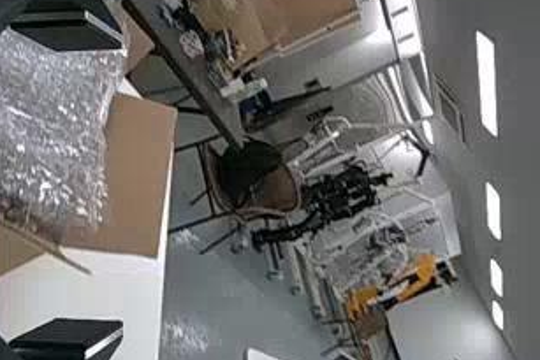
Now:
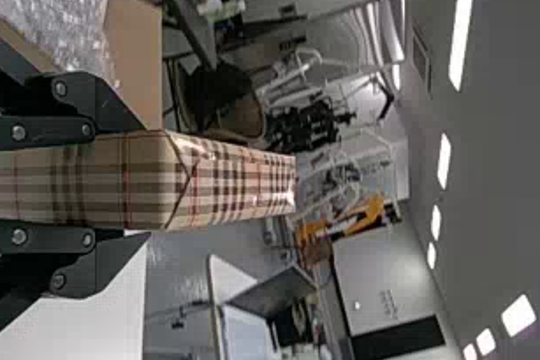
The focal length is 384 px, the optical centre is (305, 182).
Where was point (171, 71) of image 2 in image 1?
[202, 155]
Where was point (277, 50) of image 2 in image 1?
[305, 121]
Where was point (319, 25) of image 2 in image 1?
[343, 93]
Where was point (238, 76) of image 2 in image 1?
[267, 151]
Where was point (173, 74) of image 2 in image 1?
[204, 158]
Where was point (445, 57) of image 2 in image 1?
[476, 105]
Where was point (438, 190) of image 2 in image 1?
[493, 242]
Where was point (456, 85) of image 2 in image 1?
[492, 131]
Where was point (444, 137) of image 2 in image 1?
[489, 187]
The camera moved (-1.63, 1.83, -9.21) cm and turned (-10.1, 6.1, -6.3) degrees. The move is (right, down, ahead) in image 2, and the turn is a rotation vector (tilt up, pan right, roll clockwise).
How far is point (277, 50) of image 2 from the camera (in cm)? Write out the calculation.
Match in image 1: (305, 121)
Lens distortion: small
With the camera's turn undone = (305, 121) rotated by (10.1, -6.1, 6.3) degrees = (274, 47)
Disparity in x = 274 − 277 = -3 px, too small to triangulate
Depth by eye ≈ 491.5 cm
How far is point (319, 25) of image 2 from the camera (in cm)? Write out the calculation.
Match in image 1: (343, 93)
Lens distortion: small
With the camera's turn undone = (343, 93) rotated by (10.1, -6.1, 6.3) degrees = (317, 22)
Disparity in y = 22 − 25 = -3 px, too small to triangulate
Depth by eye ≈ 483.1 cm
